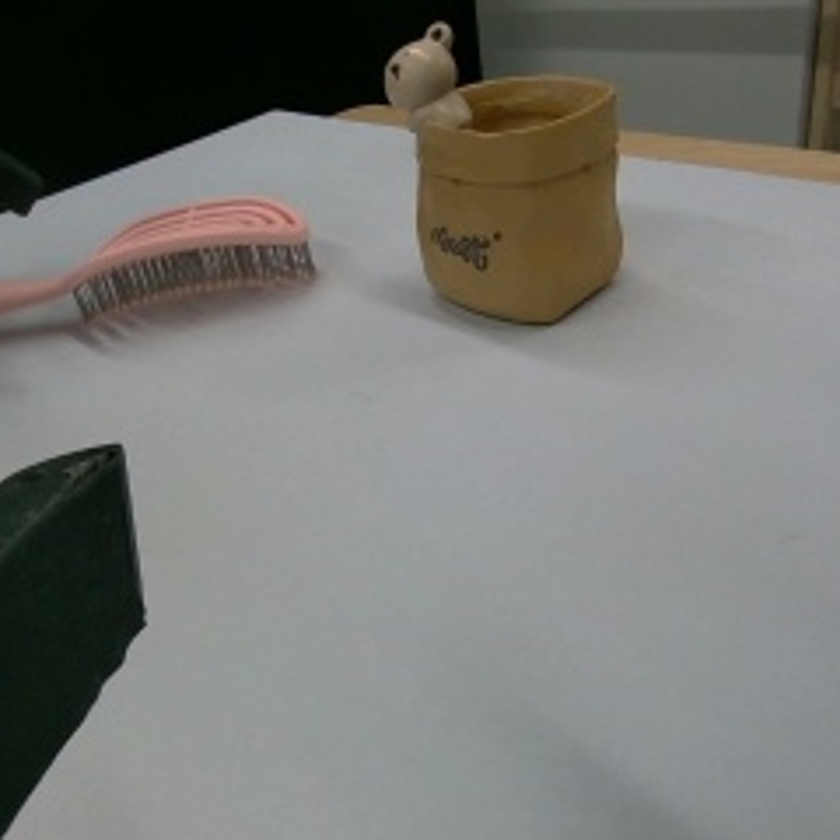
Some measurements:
Looking at the picture, what's the actual width of the tan pot?
a: 15 centimeters
b: 2 centimeters
c: 4 centimeters
d: 8 centimeters
Answer:
d: 8 centimeters
need distance the hairbrush at (225, 243) to the tan pot at (516, 208)
a: 15 centimeters
b: 31 centimeters
Answer:
a: 15 centimeters
